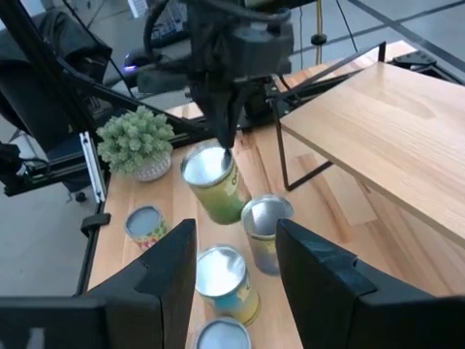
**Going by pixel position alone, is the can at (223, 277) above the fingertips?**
No.

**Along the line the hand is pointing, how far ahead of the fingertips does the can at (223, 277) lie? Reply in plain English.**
20.0 centimeters more.

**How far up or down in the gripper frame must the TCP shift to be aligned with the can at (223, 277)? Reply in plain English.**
Move 18.0 centimeters down.

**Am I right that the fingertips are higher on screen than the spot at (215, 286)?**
Yes.

